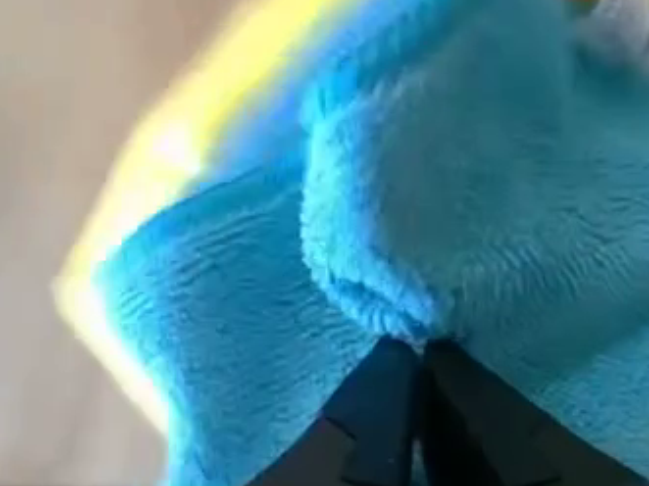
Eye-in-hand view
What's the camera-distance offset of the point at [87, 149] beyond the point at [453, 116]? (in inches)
Estimated 3 inches.
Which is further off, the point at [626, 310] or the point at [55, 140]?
Probably the point at [55, 140].
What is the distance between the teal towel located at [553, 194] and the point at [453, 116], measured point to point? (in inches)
approx 1 inch
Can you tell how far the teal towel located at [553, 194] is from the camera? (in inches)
Approximately 4 inches.
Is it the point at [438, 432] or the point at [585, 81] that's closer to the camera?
It looks like the point at [438, 432] is nearer.
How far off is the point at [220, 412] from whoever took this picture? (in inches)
About 5 inches.
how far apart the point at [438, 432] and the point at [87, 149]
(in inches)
Best guess: 6 inches.
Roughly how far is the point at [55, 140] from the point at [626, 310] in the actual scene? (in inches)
My estimate is 6 inches.
